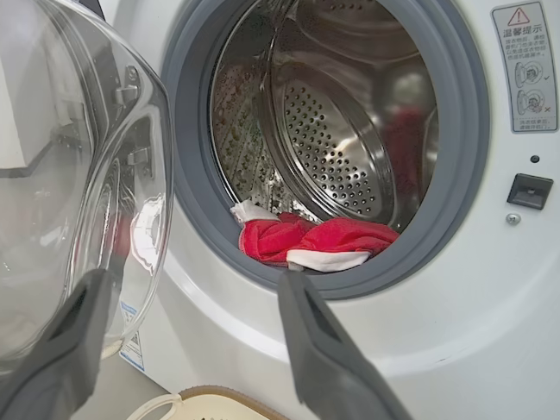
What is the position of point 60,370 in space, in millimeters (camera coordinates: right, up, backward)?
(-37, -28, -65)

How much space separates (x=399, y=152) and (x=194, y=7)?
440 mm

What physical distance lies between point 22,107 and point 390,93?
58.3cm

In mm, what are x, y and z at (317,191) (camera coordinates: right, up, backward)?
(64, 35, -810)

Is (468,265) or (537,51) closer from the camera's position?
(537,51)

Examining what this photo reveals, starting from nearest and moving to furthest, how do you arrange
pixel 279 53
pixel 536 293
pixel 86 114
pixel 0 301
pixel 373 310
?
1. pixel 0 301
2. pixel 86 114
3. pixel 536 293
4. pixel 373 310
5. pixel 279 53

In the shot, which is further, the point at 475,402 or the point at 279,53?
the point at 279,53

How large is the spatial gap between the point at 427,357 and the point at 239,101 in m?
0.476

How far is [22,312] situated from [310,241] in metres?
0.328

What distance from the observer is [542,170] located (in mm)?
330

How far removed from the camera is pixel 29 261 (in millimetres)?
239

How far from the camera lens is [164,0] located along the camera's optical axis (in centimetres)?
43.1

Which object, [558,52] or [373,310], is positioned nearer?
[558,52]

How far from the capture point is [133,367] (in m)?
0.726

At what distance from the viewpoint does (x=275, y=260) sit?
0.501 meters

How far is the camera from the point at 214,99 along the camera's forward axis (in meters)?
0.547

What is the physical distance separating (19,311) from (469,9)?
362 mm

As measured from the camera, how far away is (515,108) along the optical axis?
0.324 meters

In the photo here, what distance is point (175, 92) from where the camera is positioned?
18.37 inches

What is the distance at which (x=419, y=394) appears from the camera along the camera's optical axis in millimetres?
413

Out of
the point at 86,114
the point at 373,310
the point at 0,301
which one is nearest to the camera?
the point at 0,301

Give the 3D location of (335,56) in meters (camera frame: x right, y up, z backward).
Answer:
(0.083, 0.244, -0.705)

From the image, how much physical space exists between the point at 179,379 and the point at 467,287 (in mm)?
436
